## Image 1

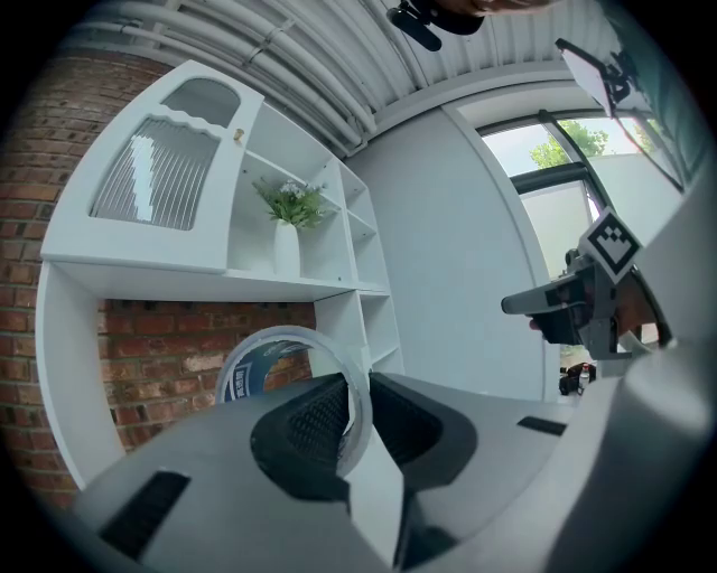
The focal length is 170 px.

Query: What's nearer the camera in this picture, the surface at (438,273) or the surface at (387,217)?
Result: The surface at (438,273)
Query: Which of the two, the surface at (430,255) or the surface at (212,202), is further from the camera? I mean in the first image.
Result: The surface at (430,255)
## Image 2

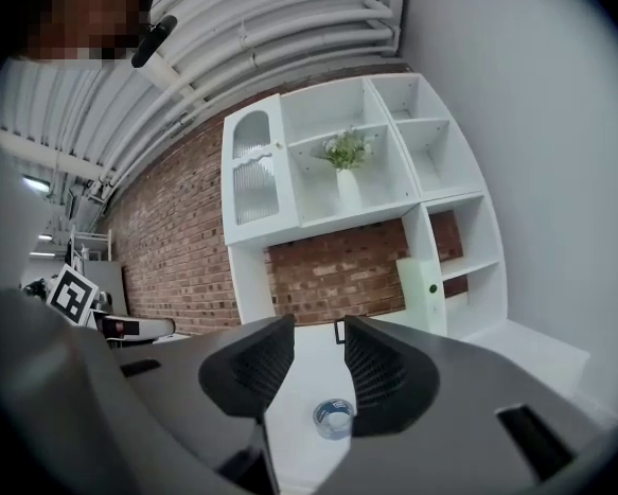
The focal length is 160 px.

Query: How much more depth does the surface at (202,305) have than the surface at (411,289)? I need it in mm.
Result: 500 mm
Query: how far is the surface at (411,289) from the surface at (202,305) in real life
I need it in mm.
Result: 1282 mm
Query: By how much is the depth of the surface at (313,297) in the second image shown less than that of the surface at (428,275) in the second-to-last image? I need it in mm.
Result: 186 mm
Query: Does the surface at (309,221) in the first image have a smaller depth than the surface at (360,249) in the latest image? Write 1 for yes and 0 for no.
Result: 1
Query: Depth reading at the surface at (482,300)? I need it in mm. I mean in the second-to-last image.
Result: 834 mm
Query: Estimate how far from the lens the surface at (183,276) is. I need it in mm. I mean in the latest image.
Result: 1086 mm
